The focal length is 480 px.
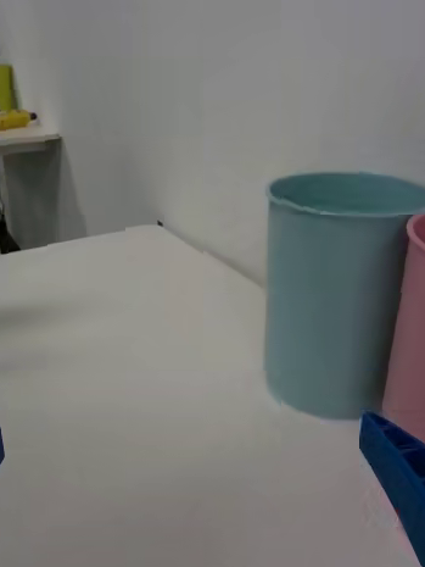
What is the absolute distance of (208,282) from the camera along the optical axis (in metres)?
0.814

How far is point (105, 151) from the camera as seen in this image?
1305mm

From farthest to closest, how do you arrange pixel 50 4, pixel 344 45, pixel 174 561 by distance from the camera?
1. pixel 50 4
2. pixel 344 45
3. pixel 174 561

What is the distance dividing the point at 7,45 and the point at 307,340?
2078 mm

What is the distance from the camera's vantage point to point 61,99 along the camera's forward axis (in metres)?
1.526

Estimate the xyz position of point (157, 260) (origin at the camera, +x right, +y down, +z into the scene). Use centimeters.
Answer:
(-10.4, -4.3, 90.6)

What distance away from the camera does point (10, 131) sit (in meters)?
1.709

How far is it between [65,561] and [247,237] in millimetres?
583

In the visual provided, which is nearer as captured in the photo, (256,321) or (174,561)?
(174,561)

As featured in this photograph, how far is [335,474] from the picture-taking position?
0.439 metres

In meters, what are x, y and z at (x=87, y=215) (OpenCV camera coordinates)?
(-0.420, -0.228, 1.585)

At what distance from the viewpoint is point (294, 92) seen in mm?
656

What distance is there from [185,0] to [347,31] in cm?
38.2

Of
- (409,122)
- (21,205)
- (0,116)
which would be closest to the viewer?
(409,122)

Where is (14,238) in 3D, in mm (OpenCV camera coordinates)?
(-1317, -299, 3099)

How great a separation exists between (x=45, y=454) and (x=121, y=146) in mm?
913

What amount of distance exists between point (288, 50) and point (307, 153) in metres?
0.136

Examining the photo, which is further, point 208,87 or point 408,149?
point 208,87

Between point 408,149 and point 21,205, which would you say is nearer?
point 408,149

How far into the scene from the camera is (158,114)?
3.277 feet

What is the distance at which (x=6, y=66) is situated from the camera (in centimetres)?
200.6

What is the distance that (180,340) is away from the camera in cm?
64.5

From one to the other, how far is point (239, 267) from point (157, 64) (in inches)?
17.47
